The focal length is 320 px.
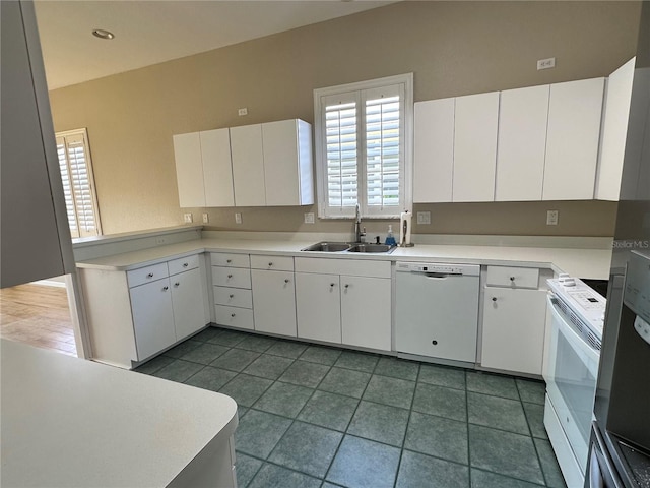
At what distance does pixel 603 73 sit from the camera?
234 centimetres

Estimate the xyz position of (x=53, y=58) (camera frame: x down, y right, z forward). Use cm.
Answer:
(-208, -305, 362)

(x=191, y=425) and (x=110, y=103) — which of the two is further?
(x=110, y=103)

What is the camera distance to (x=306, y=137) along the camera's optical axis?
3139 millimetres

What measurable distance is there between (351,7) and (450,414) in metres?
3.29

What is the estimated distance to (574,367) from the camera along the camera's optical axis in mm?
1380

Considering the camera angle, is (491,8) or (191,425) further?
(491,8)

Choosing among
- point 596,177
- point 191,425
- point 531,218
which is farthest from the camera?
point 531,218

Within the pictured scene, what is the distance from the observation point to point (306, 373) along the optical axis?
99.6 inches

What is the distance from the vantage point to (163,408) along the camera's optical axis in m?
0.73

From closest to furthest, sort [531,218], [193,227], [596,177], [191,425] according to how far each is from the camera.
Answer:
[191,425] → [596,177] → [531,218] → [193,227]

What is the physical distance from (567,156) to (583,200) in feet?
1.53

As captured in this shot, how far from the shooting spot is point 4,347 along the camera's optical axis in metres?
1.03

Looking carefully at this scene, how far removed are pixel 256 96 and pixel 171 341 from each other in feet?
8.54

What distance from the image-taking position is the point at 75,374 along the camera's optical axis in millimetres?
867

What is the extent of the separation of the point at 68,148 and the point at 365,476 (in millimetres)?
5738

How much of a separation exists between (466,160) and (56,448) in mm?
2658

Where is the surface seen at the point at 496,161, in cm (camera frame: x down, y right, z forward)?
(-62, 128, 240)

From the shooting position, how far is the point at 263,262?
2.98 meters

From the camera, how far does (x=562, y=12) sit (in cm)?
235

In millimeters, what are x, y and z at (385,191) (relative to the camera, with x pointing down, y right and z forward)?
(-493, 569, 3031)

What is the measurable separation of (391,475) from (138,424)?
4.64 feet

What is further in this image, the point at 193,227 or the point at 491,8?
the point at 193,227
